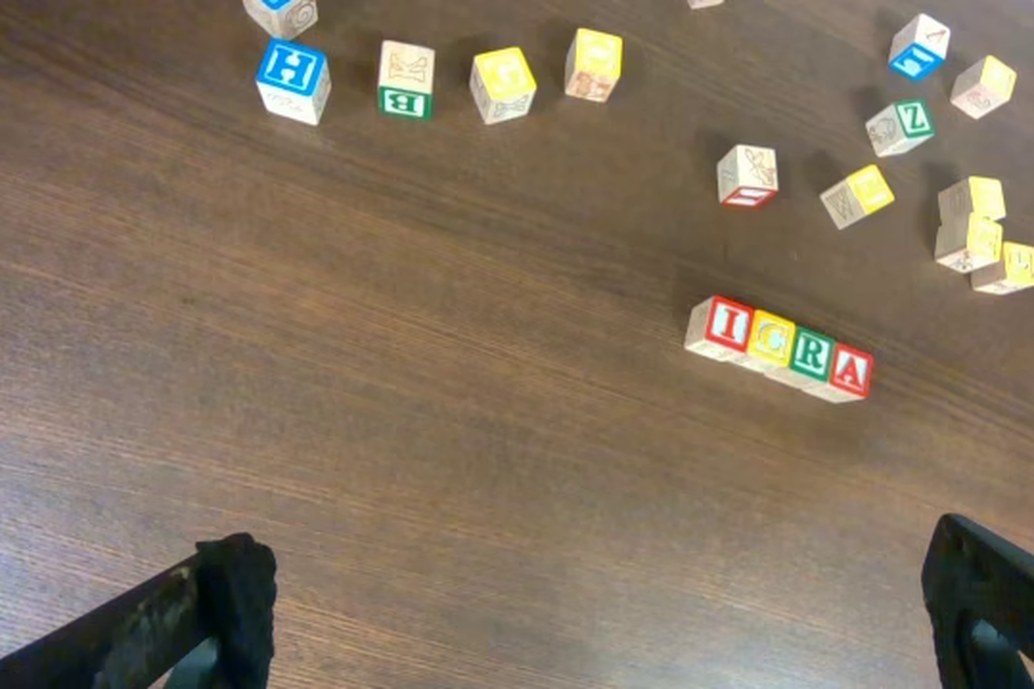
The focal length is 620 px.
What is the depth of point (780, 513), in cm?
40.6
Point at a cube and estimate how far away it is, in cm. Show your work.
Position in the image: (983, 94)
Edge pixels: (966, 70), (1000, 104)
Span in pixels = sqrt((1000 - 966)^2 + (104 - 70)^2) = 48 px
True span: about 3.9 cm
Distance from the camera = focal length * true span / span in pixels = 620 * 3.9 / 48 = 50.4 cm
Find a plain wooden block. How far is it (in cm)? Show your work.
Position in the image: (747, 182)
Edge pixels: (747, 146), (747, 205)
Span in pixels = 205 - 146 = 59 px
True span: about 3.9 cm
Distance from the camera = focal length * true span / span in pixels = 620 * 3.9 / 59 = 41.0 cm
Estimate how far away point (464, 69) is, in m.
0.41
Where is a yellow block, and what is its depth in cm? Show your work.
Position in the image: (506, 73)
Edge pixels: (482, 80), (527, 68)
Span in pixels = sqrt((527 - 482)^2 + (80 - 68)^2) = 47 px
True span: about 2.9 cm
Distance from the camera = focal length * true span / span in pixels = 620 * 2.9 / 47 = 38.3 cm
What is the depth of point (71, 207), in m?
0.33
